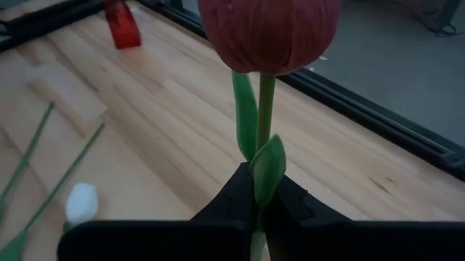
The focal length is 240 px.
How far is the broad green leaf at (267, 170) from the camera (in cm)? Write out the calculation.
Actual size ~ 1.3 cm
Endpoints: (251, 162), (281, 178)
Size in pixels = sqrt((281 - 251)**2 + (178 - 162)**2) = 34 px
Distance from the camera = focal length * actual size / size in pixels = 240 * 1.3 / 34 = 9.2 cm
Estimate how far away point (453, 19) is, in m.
2.076
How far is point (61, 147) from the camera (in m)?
0.354
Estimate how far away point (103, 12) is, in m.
0.585
